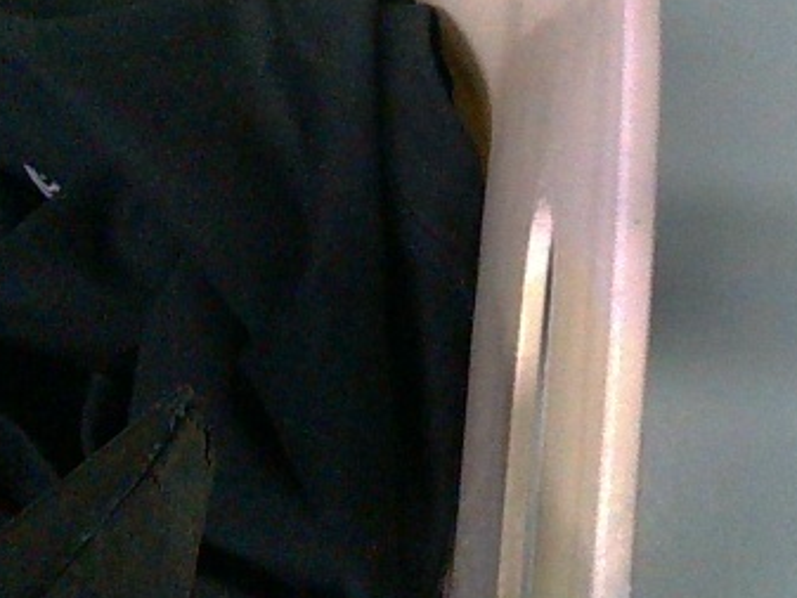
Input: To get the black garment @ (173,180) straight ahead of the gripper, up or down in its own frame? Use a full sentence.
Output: For pointing at the black garment @ (173,180), the required vertical shift in gripper coordinates is down.
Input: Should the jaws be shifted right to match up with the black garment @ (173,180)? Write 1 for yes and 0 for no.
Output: 0
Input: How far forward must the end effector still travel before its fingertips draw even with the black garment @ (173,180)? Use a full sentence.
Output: Ignoring sideways offset, the black garment @ (173,180) is ahead of the fingertips along the approach axis by 111 mm.
